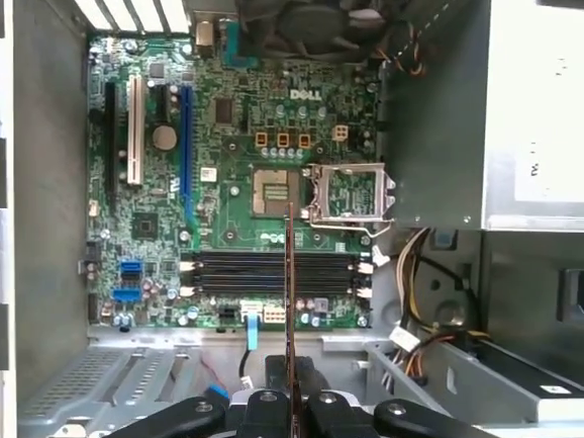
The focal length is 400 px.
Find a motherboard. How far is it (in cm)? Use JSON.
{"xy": [207, 137], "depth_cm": 33.9}
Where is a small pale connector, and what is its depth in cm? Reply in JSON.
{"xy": [339, 132], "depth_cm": 33.4}
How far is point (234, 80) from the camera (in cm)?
33.7
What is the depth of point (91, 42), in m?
0.328
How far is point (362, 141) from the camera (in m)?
0.344
